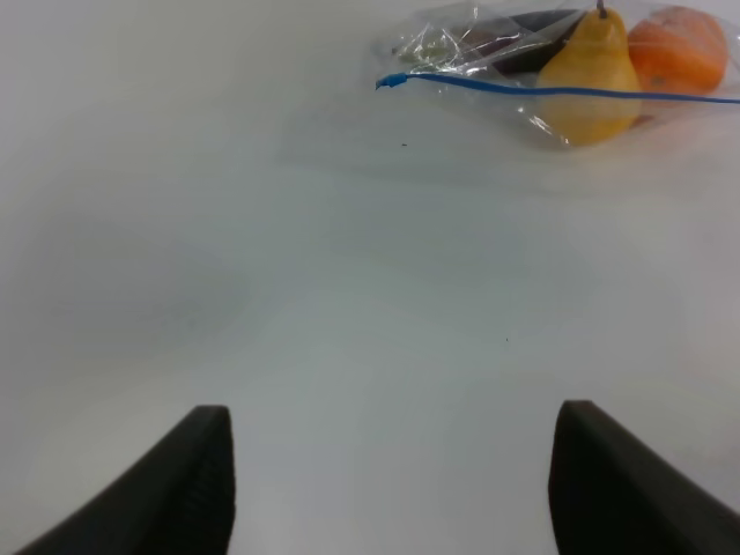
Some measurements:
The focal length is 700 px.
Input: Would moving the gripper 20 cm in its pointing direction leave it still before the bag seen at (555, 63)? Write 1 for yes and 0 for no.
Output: 1
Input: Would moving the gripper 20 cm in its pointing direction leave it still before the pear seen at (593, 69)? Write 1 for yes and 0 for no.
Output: 1
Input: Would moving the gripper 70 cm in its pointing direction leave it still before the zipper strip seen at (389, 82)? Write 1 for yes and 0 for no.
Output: 0
